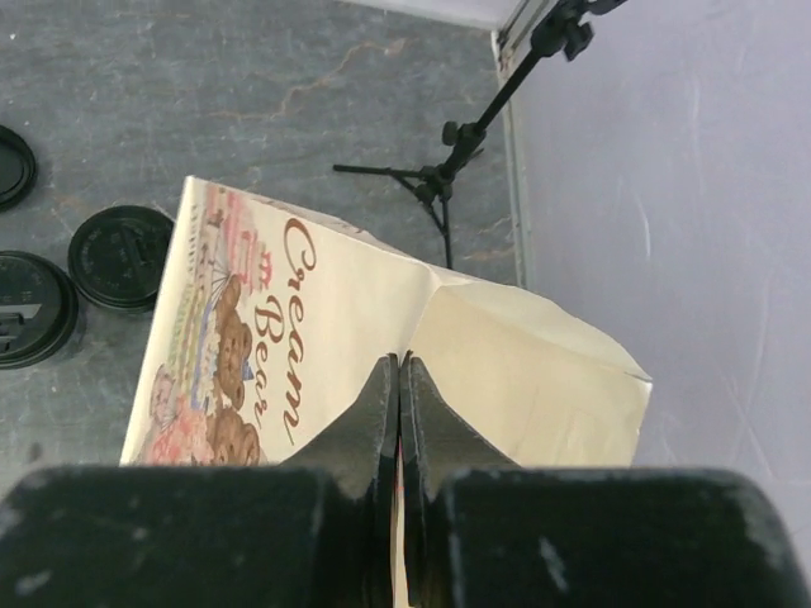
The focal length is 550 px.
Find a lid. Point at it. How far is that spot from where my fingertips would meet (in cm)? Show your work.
Where the fingertips would meet: at (400, 367), depth ≈ 15.0 cm
Lid: at (8, 307), depth ≈ 39.6 cm
Forward = object depth - fingertip depth = 39.6 - 15.0 = 24.6 cm
Right of the fingertips ≈ -28.9 cm
Down from the fingertips ≈ -1.6 cm
Distance = √(forward² + right² + down²) = √(24.6² + (-28.9)² + (-1.6)²) = 38.0 cm
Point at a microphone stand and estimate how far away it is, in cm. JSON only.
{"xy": [560, 34], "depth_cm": 35.6}
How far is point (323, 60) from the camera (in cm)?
64.3
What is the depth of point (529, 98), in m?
0.717
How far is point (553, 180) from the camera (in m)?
0.656
